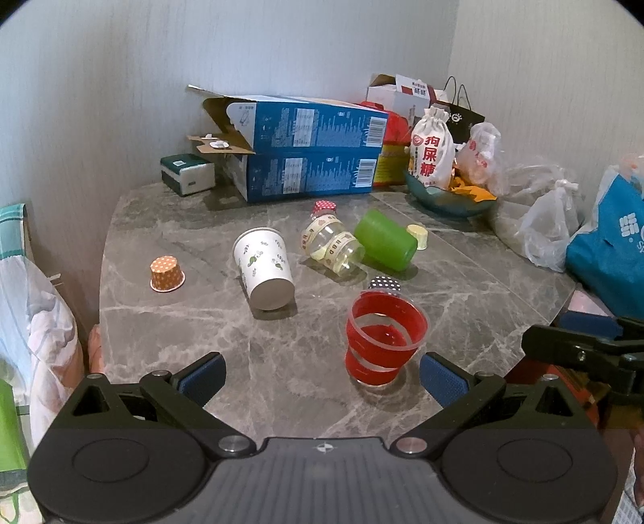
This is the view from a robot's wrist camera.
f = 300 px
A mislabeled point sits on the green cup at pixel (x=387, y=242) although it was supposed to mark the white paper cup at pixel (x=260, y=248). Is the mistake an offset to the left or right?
right
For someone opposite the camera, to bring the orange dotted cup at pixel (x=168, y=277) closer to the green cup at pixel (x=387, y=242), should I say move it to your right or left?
left
